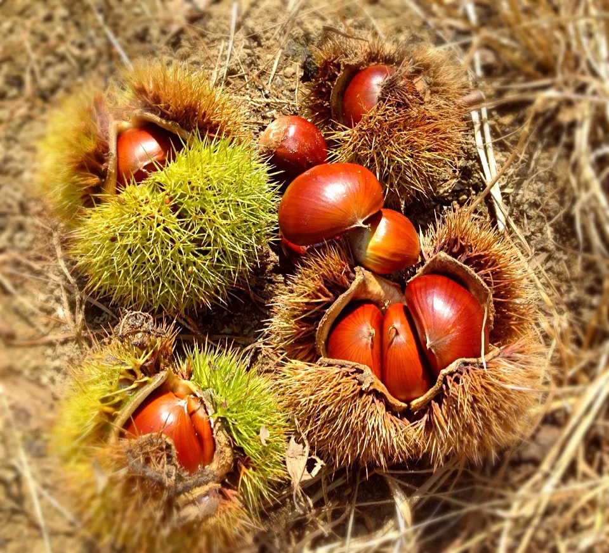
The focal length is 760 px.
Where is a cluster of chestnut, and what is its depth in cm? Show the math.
Position in the image: (412, 334)
Endpoints: (329, 356), (485, 315)
Span in the image = √((485 - 329)² + (356 - 315)²) = 161 px
True span ≈ 4.7 cm
Depth = focal length · true span / span in the image = 760 · 4.7 / 161 = 22.2 cm
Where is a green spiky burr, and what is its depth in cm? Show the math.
Position in the image: (182, 229)
Endpoints: (91, 284), (268, 178)
Span in the image = √((268 - 91)² + (284 - 178)²) = 206 px
True span ≈ 6.2 cm
Depth = focal length · true span / span in the image = 760 · 6.2 / 206 = 22.9 cm
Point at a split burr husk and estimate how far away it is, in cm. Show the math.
Position in the image: (458, 389)
Endpoints: (291, 412), (533, 320)
Span in the image = √((533 - 291)² + (412 - 320)²) = 259 px
True span ≈ 7.6 cm
Depth = focal length · true span / span in the image = 760 · 7.6 / 259 = 22.3 cm
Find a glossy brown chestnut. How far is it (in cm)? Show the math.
Position in the image: (328, 203)
Endpoints: (280, 225), (377, 180)
Span in the image = √((377 - 280)² + (225 - 180)²) = 107 px
True span ≈ 3.2 cm
Depth = focal length · true span / span in the image = 760 · 3.2 / 107 = 22.7 cm
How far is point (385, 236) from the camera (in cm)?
23.0
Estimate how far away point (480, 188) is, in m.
0.276
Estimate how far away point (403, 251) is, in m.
0.230
